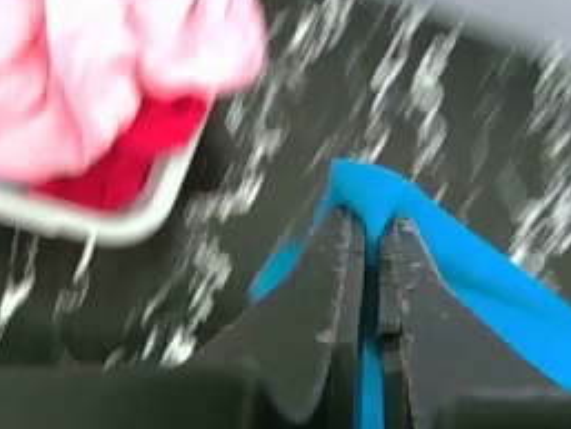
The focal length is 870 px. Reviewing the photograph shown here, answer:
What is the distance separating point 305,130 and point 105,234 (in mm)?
241

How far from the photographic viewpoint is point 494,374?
0.080 m

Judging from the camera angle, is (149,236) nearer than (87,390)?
No

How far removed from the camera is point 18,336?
642 mm

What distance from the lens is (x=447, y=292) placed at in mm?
103

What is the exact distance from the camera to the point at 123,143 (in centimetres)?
61.0

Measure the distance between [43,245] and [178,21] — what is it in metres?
0.194

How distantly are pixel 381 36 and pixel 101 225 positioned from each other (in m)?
0.369

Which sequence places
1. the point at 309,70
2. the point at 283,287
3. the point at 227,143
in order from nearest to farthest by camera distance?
1. the point at 283,287
2. the point at 227,143
3. the point at 309,70

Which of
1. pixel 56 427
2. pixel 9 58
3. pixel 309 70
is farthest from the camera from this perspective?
pixel 309 70

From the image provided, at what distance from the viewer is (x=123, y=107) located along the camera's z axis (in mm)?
607

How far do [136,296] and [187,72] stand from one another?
173 mm

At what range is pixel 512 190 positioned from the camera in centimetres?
78.0

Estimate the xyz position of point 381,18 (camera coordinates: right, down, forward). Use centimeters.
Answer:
(9.3, -19.1, 83.1)

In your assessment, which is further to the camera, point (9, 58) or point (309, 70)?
point (309, 70)

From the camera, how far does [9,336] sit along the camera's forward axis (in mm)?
640

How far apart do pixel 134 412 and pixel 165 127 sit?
1.890ft

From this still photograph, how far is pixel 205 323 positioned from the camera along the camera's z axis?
0.310ft

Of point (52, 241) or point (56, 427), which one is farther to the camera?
point (52, 241)

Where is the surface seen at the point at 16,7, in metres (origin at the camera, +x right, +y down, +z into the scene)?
(-0.181, -0.141, 0.598)

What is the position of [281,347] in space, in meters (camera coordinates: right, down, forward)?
(0.000, 0.013, 0.088)

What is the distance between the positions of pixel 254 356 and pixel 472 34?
2.655 feet

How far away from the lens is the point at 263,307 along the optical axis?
100 mm
